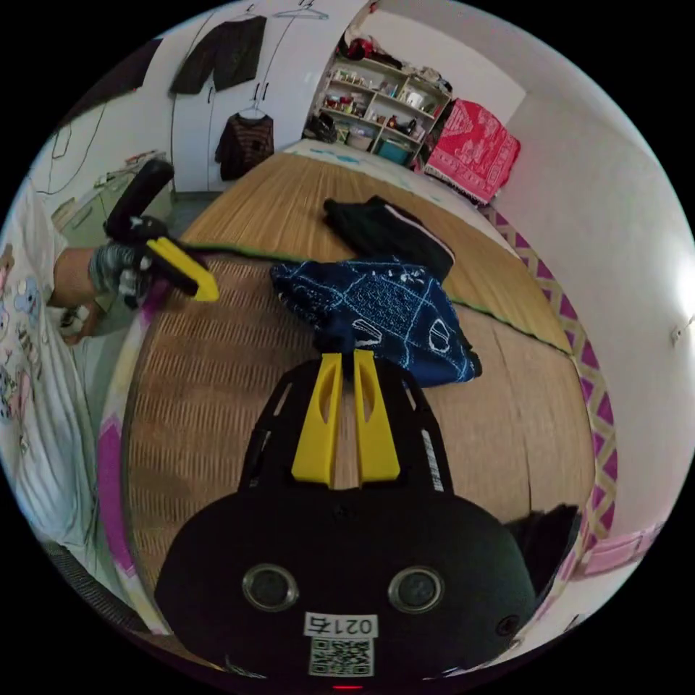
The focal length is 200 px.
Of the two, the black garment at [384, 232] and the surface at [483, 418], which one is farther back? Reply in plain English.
Looks like the black garment at [384, 232].
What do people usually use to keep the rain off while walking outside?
An umbrella
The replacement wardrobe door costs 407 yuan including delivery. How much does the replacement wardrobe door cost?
407 yuan
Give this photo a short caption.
Gripper handling clothes on a woven mat
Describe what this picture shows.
A fisheye view shows a black gripper with yellow fingers at a dark blue patterned cloth on a woven mat, with a person holding another gripper at the left and shelves and hanging clothes behind.
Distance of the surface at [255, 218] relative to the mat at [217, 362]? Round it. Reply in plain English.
37 centimetres
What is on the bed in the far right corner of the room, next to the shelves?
It is a bright red or pink patterned cloth with white designs and a fringed edge.
